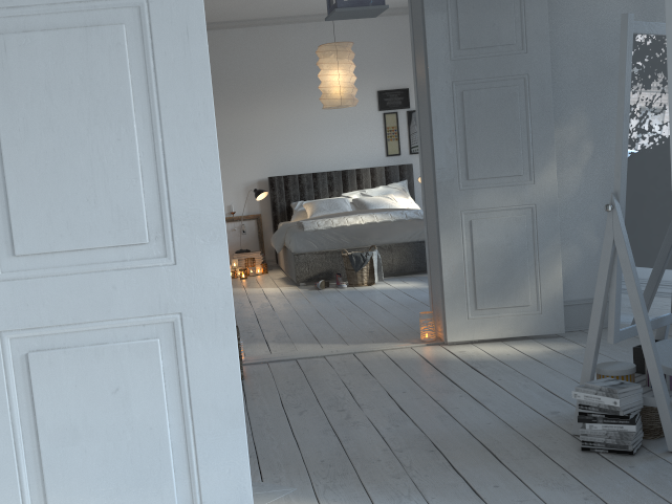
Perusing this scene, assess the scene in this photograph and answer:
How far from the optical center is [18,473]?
212 centimetres

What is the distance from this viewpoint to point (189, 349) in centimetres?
215

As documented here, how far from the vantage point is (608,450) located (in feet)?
10.7

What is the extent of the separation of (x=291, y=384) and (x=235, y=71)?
6612 mm

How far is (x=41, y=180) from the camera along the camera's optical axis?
2.08 meters

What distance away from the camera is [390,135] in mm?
10969

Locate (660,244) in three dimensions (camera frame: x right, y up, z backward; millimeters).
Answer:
(1211, 25, -3558)

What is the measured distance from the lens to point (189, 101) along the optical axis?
6.92ft

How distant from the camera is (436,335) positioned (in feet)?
18.5

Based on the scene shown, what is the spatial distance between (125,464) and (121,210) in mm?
600

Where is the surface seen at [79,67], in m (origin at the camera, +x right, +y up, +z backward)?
(-0.57, 0.41, -2.07)

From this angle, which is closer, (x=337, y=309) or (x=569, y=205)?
(x=569, y=205)

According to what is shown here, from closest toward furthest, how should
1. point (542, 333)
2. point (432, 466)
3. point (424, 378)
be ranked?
1. point (432, 466)
2. point (424, 378)
3. point (542, 333)

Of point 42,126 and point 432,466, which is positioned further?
point 432,466

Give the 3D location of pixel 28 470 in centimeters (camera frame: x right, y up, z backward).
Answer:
(-72, -51, -213)

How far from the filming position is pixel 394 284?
8.32 meters

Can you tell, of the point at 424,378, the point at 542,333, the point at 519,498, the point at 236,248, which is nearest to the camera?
the point at 519,498

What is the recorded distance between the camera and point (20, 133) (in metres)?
2.06

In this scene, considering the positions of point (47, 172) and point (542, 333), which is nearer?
point (47, 172)

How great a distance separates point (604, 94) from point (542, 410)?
2325 millimetres

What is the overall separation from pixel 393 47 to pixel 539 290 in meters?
6.14

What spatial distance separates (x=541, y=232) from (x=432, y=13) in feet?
4.46

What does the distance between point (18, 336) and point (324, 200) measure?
8.16 metres
